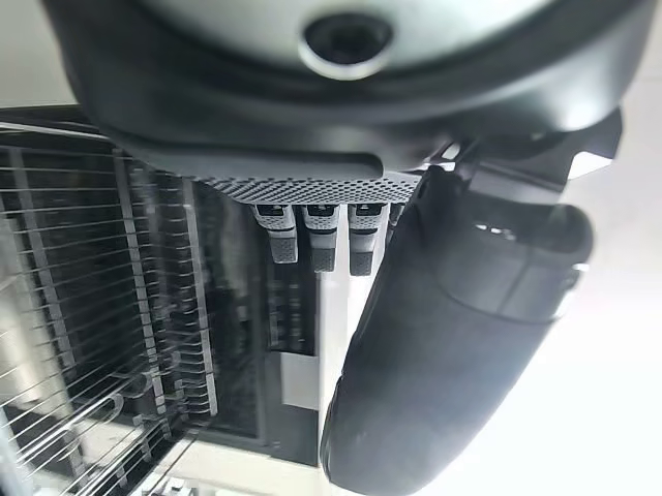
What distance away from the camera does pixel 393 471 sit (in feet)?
0.245

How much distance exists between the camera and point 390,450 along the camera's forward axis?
0.234 ft

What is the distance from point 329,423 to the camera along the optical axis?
7.9cm

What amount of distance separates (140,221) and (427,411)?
1.628 ft

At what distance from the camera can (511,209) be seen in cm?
5.0

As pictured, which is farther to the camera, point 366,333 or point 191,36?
point 366,333

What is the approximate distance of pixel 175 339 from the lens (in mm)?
490

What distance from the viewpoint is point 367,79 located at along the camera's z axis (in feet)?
0.148

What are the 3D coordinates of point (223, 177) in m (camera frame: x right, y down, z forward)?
(-0.024, -0.017, 0.063)

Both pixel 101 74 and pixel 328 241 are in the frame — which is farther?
pixel 328 241

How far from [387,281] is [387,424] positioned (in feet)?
0.104

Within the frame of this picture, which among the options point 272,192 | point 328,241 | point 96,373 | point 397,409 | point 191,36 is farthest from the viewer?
point 96,373

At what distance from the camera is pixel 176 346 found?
1.621 feet

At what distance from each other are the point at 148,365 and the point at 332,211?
494 millimetres

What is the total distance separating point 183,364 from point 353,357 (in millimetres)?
523

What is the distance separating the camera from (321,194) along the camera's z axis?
10.0 cm

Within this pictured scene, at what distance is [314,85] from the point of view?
0.046 m

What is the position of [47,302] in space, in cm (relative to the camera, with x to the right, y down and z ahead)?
(-37.0, 4.9, 38.4)

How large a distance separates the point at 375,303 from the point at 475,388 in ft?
0.085

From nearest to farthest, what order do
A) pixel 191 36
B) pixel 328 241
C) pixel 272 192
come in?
1. pixel 191 36
2. pixel 272 192
3. pixel 328 241

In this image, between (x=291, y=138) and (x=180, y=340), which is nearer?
(x=291, y=138)

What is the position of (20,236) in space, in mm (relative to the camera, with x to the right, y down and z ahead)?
(-366, -30, 346)
